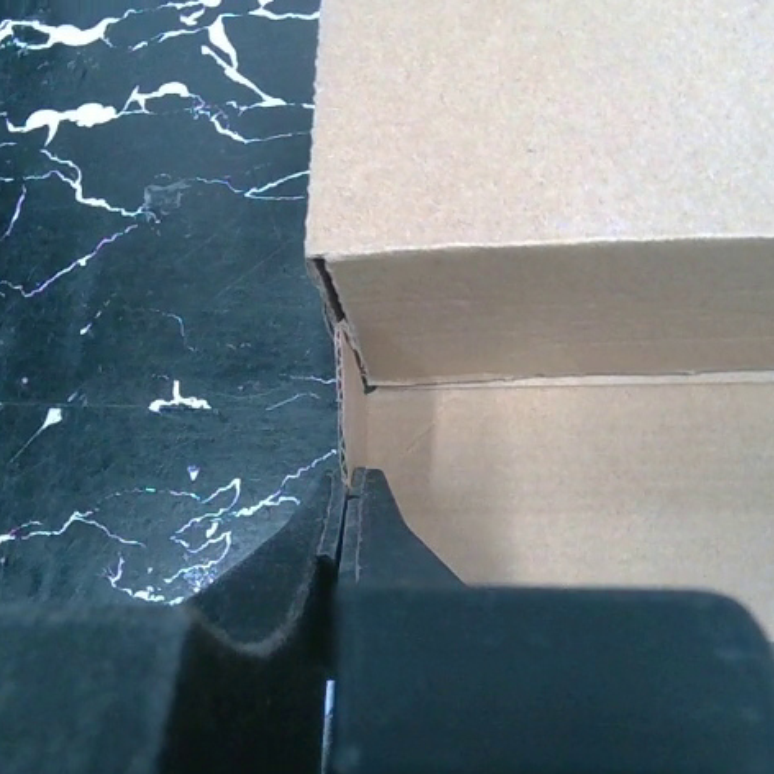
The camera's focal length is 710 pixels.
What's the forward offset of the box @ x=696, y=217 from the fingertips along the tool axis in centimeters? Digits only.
1.5
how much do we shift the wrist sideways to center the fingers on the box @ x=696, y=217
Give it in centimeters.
5.9 right
